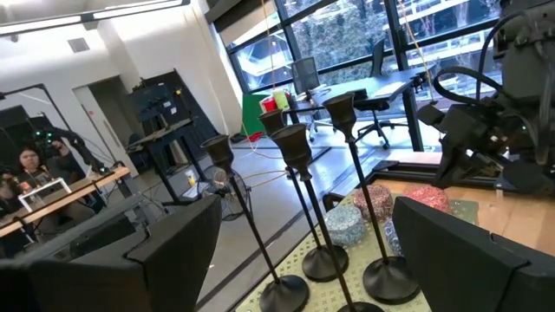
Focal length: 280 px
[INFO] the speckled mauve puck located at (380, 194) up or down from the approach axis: down
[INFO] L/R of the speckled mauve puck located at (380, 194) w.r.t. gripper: right
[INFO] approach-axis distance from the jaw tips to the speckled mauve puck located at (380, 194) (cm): 31.4
